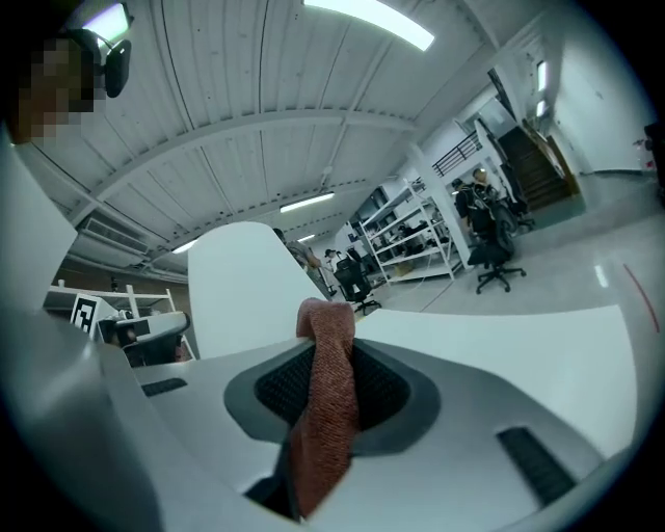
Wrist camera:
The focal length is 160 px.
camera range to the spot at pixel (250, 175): 84.3 in
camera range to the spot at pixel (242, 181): 85.2 in
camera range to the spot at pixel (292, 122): 54.9 in
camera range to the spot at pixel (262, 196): 110.5 in
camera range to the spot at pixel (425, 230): 98.5 in
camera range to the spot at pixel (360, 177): 144.0 in
